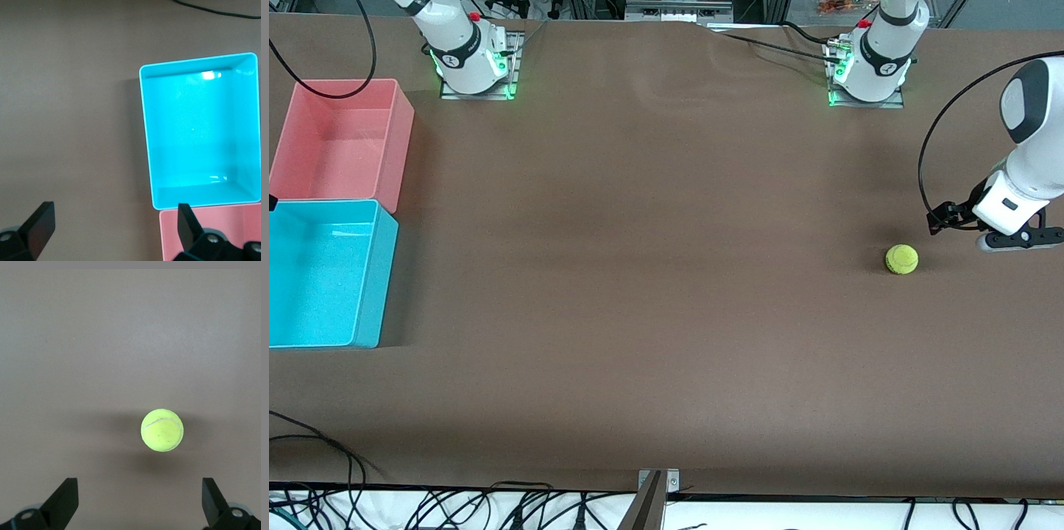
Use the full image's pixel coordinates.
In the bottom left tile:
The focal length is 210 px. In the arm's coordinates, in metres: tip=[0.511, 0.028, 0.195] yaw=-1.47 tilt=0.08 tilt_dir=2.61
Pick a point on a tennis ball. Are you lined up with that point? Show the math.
Tennis ball: pixel (161, 430)
Spot straight below the gripper: (151, 429)
Offset right in the picture ≈ 0.015 m
Offset up in the picture ≈ -0.001 m
Picture right, in the arm's axes = (cos(yaw), sin(yaw)) = (cos(-1.47), sin(-1.47)) = (0.101, -0.995)
Picture up, in the arm's axes = (-sin(yaw), cos(yaw)) = (0.995, 0.101)
Move = offset right × picture right + offset up × picture up = 0.015 × (0.101, -0.995) + (-0.001) × (0.995, 0.101) = (0.001, -0.015) m
New position = tip + move = (0.511, 0.028) + (0.001, -0.015) = (0.512, 0.013) m
Length of the move = √(0.001² + (-0.015)²) = 0.015 m
Lined up (within 0.02 m)? 0.015 < 0.02, so yes
